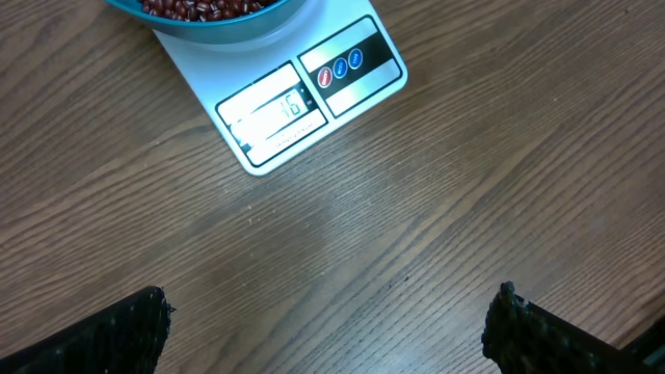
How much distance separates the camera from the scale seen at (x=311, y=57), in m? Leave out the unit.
0.258
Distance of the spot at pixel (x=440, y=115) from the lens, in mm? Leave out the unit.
292
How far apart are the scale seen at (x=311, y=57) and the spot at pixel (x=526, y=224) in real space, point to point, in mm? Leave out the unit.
235
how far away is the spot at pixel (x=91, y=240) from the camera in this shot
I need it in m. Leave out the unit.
0.257
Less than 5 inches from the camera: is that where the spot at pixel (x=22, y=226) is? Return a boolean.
false
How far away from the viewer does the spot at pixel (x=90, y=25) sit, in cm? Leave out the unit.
26.0
